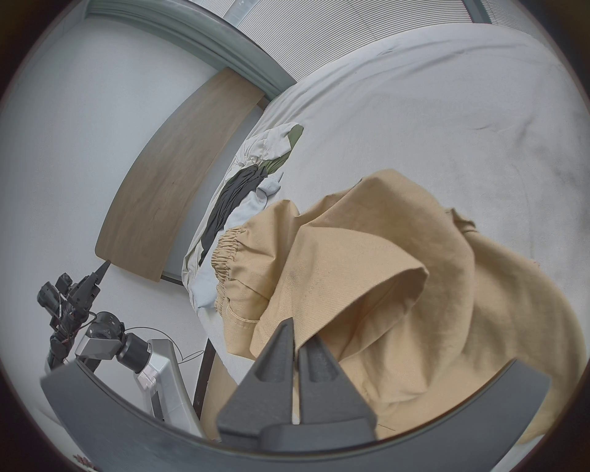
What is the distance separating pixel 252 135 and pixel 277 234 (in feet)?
2.965

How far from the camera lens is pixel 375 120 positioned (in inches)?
8.90

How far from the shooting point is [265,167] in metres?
0.436

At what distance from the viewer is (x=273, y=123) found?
0.623m

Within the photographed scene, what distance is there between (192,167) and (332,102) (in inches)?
31.07

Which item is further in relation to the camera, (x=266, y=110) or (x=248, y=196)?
(x=266, y=110)

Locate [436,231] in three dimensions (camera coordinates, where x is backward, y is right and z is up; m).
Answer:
(-0.076, 0.085, 0.003)

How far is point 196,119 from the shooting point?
28.84 inches

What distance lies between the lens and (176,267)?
2.475 ft

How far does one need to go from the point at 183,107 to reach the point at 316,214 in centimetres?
114.2

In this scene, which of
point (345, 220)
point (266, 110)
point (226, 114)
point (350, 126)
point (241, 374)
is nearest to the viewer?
point (345, 220)

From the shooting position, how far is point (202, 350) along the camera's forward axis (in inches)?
33.79

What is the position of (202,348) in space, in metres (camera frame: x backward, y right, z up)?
(-0.860, -0.635, -0.765)

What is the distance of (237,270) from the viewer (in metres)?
0.152

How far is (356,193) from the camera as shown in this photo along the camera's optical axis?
0.401 ft

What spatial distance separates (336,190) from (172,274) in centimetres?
93.6

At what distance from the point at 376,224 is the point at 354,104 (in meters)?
0.343

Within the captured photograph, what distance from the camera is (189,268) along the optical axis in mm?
637

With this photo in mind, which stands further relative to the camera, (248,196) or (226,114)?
(226,114)

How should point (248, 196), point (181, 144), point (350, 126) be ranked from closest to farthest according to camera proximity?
1. point (350, 126)
2. point (248, 196)
3. point (181, 144)

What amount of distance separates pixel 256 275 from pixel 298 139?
39.2 cm

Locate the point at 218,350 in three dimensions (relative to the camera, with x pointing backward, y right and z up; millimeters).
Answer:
(-283, -167, -249)

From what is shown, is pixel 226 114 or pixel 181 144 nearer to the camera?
pixel 181 144
